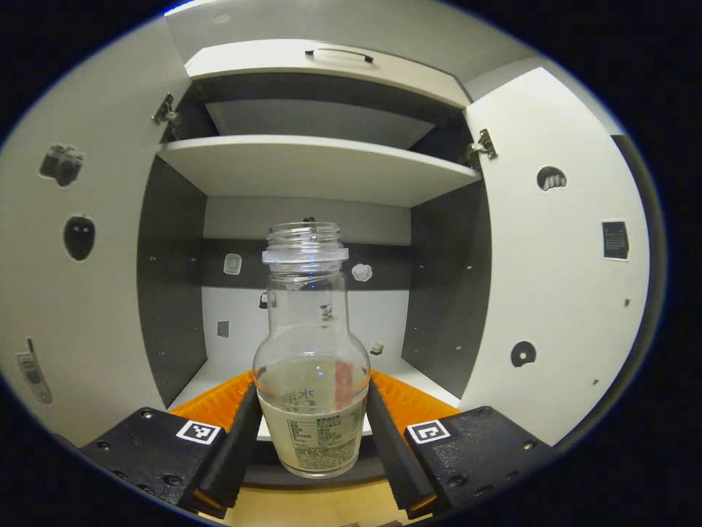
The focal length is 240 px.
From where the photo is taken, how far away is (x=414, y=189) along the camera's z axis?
0.421m

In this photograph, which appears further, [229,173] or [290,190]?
[290,190]

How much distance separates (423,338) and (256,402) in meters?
0.434

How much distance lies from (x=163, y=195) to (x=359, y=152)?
0.283 metres

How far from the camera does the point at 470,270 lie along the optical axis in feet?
1.150

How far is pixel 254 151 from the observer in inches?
10.21

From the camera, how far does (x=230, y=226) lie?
1.467ft

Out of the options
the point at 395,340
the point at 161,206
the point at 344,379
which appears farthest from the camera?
the point at 395,340

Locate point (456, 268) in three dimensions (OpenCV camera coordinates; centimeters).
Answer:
(18.9, 0.9, 38.8)

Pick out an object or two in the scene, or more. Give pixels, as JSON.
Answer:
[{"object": "clear bottle", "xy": [306, 293]}, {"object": "drawer", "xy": [330, 62]}]

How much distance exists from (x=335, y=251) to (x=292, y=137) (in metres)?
0.237

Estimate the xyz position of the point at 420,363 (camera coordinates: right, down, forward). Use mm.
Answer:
(163, 248, 463)

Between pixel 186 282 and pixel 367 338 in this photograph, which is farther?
pixel 367 338

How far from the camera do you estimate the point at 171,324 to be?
0.277 meters

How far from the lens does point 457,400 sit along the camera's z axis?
31.1 centimetres

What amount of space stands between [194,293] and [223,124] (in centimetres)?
42.5

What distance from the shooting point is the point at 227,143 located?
9.02 inches

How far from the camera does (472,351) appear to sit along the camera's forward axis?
0.316 meters
